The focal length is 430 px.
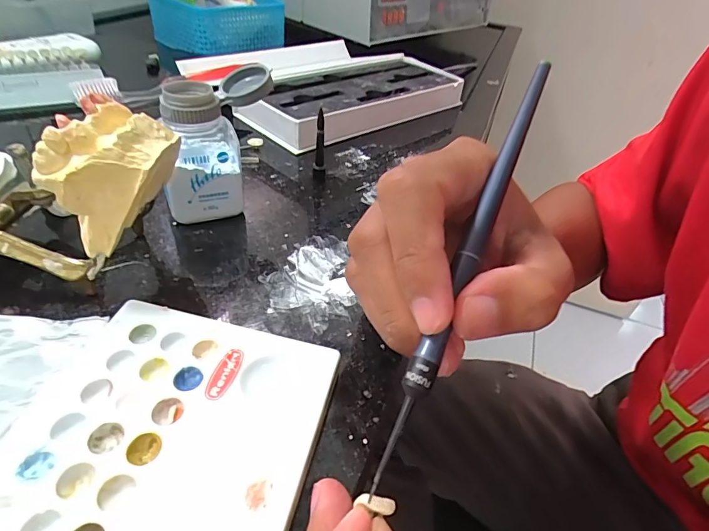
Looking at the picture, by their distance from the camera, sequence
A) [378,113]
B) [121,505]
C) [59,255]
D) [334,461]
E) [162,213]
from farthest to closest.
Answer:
1. [378,113]
2. [162,213]
3. [59,255]
4. [334,461]
5. [121,505]

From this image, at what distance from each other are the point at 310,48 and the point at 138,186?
0.406m

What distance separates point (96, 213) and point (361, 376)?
123 mm

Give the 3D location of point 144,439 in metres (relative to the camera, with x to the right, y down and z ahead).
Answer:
(-0.069, 0.057, 0.141)

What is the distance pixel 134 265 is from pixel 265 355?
94 mm

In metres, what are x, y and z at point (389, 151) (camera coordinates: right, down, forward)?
(0.027, -0.090, 0.340)

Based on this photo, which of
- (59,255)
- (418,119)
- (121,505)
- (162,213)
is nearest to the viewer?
(121,505)

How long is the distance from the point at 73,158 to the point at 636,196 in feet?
1.077

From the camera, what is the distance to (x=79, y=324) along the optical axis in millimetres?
183

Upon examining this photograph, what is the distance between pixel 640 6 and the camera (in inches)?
34.44

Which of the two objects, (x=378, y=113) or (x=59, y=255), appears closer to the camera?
(x=59, y=255)

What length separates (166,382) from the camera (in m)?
0.157

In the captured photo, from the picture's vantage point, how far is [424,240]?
125 mm

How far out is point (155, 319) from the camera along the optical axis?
0.581 ft

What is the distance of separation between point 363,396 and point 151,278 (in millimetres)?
118

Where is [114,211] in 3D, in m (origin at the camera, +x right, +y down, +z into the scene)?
(-0.093, -0.021, 0.166)

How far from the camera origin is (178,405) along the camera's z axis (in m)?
0.152

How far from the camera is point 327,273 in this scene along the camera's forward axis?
22.6 cm

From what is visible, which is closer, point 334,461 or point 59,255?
point 334,461

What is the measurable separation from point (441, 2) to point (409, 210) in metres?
0.649

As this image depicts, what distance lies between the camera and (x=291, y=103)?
0.342m

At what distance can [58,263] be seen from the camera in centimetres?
18.6

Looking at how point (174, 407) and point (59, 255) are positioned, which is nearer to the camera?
point (174, 407)
